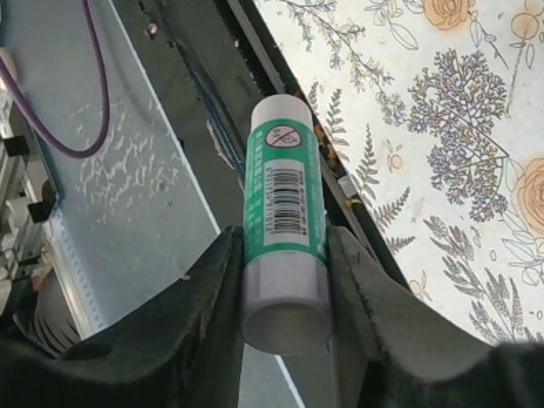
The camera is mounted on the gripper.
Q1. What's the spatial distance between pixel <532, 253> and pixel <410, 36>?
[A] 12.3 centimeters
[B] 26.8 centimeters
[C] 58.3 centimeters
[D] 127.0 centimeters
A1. A

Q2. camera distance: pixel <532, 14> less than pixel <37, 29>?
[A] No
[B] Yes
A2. B

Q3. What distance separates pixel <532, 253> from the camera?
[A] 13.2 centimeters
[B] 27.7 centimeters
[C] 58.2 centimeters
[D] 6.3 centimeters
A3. B

